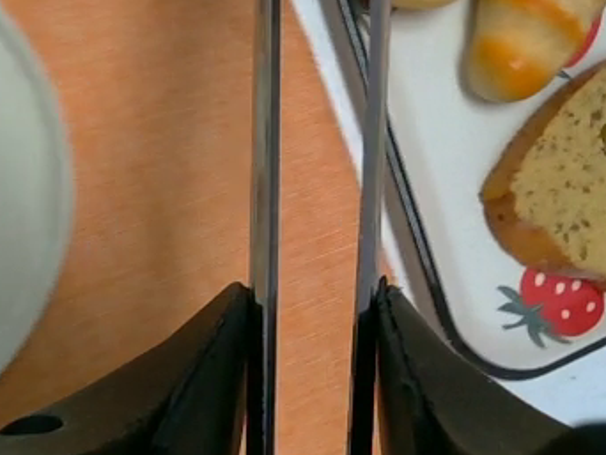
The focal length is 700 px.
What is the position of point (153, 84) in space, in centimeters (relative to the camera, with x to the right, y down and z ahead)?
(-6.0, -5.8, 28.1)

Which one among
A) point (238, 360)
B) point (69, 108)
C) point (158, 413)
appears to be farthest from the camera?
point (69, 108)

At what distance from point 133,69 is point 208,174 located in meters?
0.051

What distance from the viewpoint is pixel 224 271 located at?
0.291 metres

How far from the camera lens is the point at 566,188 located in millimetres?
311

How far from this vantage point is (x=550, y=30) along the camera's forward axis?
29.6cm

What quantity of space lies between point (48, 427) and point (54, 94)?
0.217 meters

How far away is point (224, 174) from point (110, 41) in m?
0.068

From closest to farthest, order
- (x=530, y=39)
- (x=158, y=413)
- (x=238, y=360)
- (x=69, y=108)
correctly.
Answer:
(x=158, y=413) < (x=238, y=360) < (x=69, y=108) < (x=530, y=39)

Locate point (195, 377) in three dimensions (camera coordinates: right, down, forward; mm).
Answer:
(-15, 20, 96)

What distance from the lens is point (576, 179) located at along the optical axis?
0.312 m

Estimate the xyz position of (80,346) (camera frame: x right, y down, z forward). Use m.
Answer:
(-0.088, 0.047, 0.280)

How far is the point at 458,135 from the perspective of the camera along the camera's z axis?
1.057ft

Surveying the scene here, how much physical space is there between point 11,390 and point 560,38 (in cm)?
27.0

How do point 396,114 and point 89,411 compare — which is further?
point 396,114

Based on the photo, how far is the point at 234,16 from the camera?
0.932 feet

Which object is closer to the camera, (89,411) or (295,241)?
(89,411)

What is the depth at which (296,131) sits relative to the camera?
0.291 meters

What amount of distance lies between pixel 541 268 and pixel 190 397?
271mm

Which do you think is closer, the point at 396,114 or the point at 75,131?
the point at 75,131

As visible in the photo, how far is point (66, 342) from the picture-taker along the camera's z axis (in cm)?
27.9

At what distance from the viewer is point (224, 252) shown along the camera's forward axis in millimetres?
291

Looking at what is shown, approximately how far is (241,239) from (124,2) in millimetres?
105
